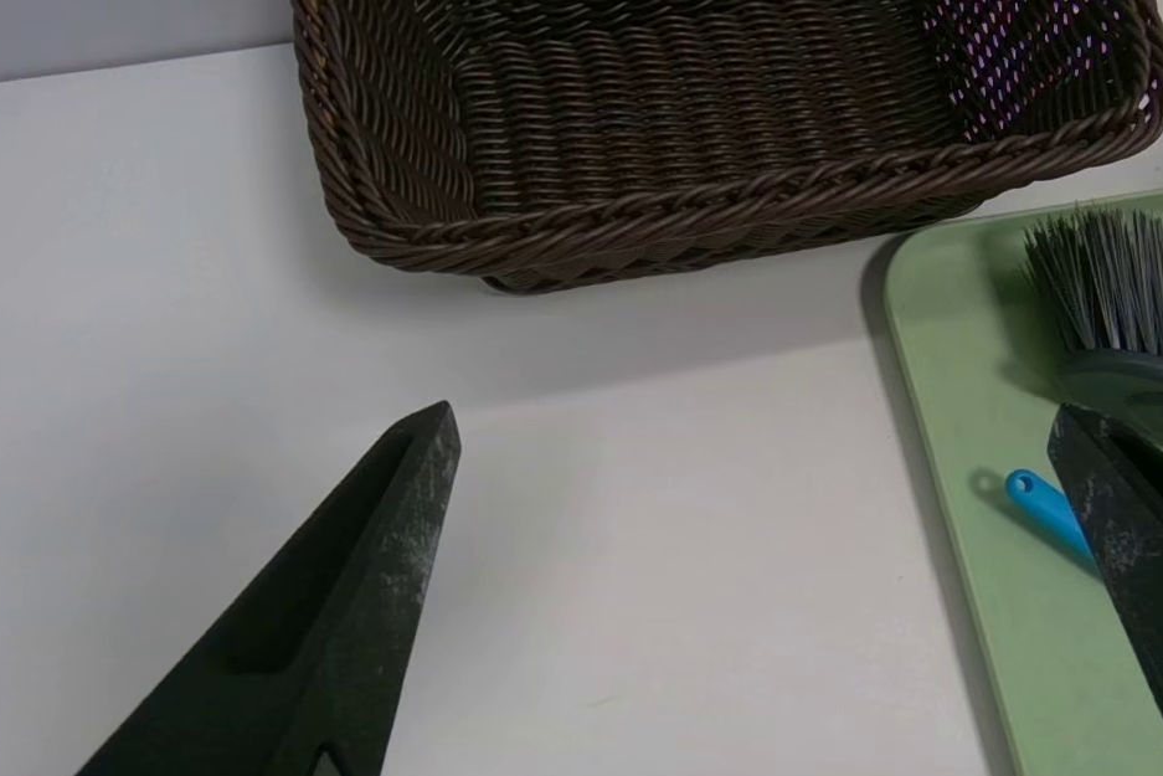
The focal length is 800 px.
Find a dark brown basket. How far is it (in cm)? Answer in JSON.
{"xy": [566, 140], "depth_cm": 37.3}
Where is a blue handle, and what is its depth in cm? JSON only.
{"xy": [1035, 494], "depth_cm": 31.5}
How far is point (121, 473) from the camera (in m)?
0.34
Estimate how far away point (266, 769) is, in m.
0.07
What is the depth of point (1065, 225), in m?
0.33
